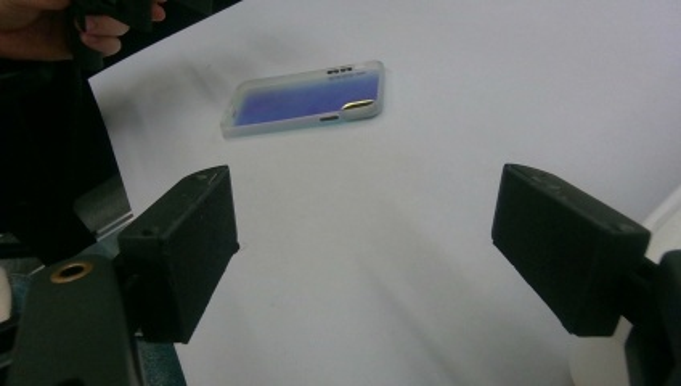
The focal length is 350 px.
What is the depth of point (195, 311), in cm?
7.8
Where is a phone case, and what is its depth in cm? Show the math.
Position in the image: (331, 95)
Endpoints: (224, 112), (383, 87)
Size in pixels = sqrt((383 - 224)^2 + (112 - 87)^2) = 161 px
Real size ≈ 15.5 cm
Depth = focal length * real size / size in pixels = 350 * 15.5 / 161 = 33.7 cm
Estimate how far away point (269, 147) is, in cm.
29.1
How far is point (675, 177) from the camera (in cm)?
18.4
